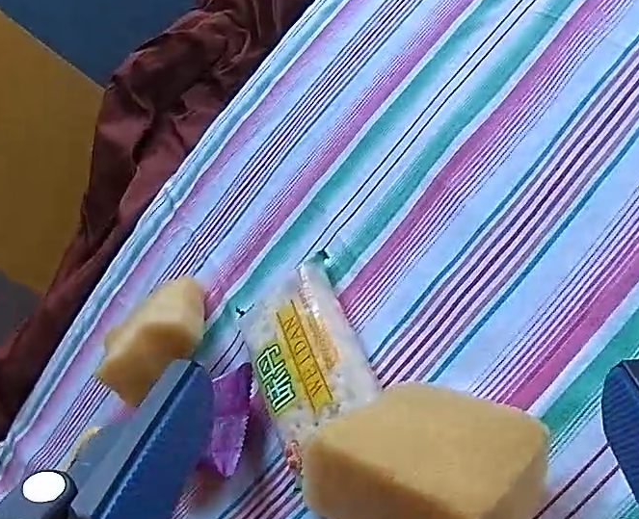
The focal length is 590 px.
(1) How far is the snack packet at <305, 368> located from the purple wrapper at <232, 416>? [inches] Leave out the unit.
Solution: 2.1
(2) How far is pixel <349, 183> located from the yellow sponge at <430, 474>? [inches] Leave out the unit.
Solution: 7.4
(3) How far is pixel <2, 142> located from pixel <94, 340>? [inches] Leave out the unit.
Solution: 23.3
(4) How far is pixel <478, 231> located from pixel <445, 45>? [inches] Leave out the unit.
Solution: 4.7
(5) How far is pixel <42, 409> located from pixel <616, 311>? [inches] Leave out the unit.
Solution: 18.1
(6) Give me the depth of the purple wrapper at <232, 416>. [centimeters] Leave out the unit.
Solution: 27.4
